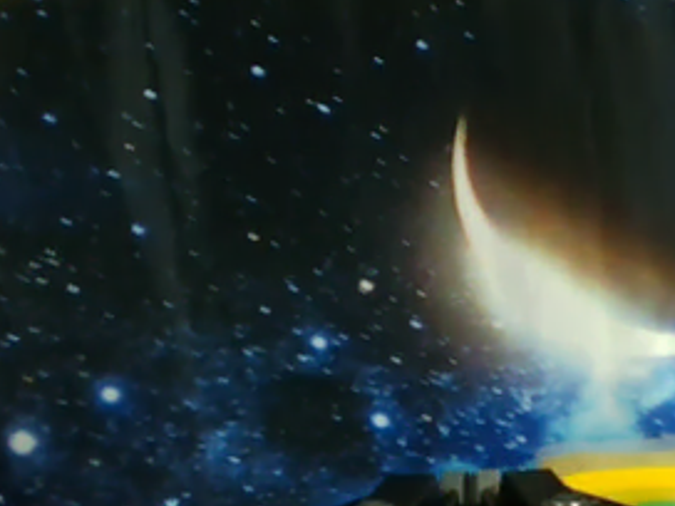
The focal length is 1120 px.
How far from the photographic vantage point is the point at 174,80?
17.87 inches

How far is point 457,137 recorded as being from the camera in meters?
0.44

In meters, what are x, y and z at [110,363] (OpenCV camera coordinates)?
(-0.088, 0.043, 0.457)

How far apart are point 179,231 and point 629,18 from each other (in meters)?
0.20

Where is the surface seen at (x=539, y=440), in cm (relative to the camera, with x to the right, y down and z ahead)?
(7.9, 7.4, 43.7)

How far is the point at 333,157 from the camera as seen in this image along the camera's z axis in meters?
0.45

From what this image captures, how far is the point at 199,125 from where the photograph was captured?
17.82 inches

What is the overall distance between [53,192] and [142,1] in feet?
0.27

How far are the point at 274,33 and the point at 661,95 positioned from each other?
6.15 inches

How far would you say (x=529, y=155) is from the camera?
437 millimetres

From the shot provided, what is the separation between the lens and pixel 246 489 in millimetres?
451

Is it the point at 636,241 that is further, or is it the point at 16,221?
the point at 16,221

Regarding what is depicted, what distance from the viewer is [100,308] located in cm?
45.7

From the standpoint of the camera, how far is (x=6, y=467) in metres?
0.46

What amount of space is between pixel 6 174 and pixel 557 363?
0.753ft

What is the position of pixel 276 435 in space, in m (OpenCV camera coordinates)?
(-0.023, 0.071, 0.449)

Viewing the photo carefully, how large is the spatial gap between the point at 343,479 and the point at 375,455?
1.6 cm

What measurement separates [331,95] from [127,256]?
0.335 ft

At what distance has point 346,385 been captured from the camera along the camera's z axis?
44.6 centimetres
